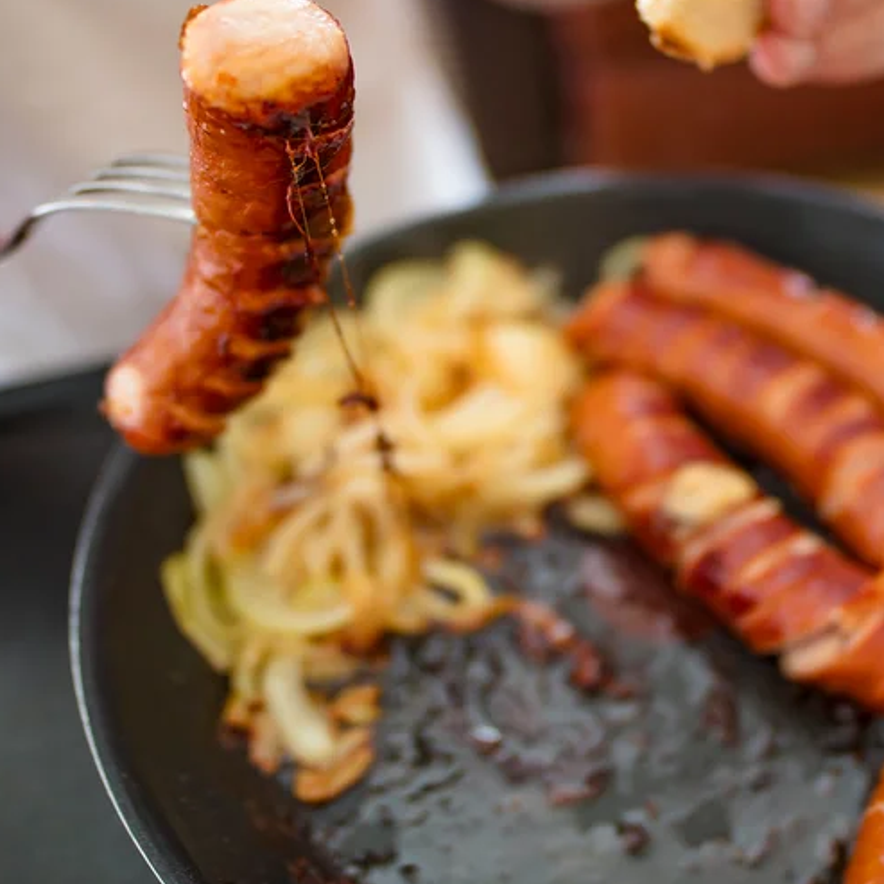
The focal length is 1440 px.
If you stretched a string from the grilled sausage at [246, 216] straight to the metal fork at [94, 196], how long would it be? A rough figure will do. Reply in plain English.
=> Straight line: 2 inches.
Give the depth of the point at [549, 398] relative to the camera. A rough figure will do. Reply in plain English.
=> Looks like 17 inches.
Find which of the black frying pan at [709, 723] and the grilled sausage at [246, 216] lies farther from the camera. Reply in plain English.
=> It's the black frying pan.
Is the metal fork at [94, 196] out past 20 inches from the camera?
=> Nope
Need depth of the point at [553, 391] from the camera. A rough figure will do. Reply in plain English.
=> It's roughly 17 inches from the lens.
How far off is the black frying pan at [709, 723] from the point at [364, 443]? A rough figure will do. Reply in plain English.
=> approx 5 inches
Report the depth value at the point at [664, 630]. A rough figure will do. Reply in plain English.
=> About 15 inches from the camera.
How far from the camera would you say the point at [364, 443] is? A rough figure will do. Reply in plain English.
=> 16 inches, roughly.
